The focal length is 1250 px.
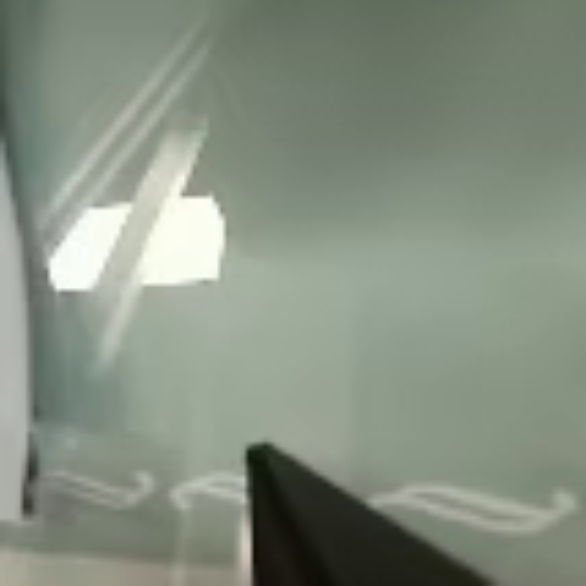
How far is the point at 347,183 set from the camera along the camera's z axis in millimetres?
195

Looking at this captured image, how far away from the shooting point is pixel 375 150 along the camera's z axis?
0.622 ft

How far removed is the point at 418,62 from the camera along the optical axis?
0.18 meters

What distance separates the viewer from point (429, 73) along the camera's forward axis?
0.585ft

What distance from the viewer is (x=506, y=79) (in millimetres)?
175

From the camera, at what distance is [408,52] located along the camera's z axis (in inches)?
6.96

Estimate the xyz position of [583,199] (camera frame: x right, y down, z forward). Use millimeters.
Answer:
(40, -13, 185)

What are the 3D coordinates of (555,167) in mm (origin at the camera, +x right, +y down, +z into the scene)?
(36, -18, 183)

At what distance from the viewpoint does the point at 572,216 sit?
0.615ft

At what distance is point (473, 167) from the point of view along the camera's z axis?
0.19 m

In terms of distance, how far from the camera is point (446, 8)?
0.559 feet
